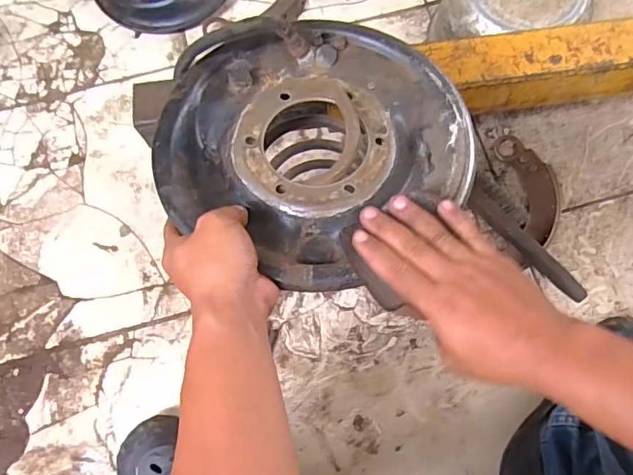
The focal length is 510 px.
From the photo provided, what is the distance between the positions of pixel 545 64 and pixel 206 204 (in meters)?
0.448

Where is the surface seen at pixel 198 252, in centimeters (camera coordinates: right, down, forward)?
(-8.2, 1.0, 35.6)

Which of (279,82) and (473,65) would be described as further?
(473,65)

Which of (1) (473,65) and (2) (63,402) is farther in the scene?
(2) (63,402)

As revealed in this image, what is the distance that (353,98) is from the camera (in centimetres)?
45.8

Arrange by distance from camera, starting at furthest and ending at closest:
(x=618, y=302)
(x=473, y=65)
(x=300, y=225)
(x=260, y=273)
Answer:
(x=618, y=302), (x=473, y=65), (x=300, y=225), (x=260, y=273)

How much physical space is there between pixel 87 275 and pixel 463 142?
1.821 feet

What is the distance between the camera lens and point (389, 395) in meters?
0.659

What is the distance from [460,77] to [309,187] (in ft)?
0.984

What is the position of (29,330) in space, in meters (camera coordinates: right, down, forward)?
(-0.399, 0.130, 0.718)

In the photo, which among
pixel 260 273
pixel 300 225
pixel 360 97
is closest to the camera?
pixel 260 273

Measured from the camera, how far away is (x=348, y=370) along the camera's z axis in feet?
2.208

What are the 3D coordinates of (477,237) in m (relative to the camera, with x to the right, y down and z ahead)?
(0.122, 0.000, 0.377)

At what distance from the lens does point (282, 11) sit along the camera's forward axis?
2.648 feet

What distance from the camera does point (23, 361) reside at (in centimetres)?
70.8

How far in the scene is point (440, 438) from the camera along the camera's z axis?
0.640 m

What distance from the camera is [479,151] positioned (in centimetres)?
76.0

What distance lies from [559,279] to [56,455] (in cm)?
68.3

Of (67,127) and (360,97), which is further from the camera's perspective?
(67,127)

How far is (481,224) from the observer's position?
723 millimetres

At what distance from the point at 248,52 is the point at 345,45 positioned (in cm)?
9.2

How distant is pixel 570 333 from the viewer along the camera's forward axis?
0.309m
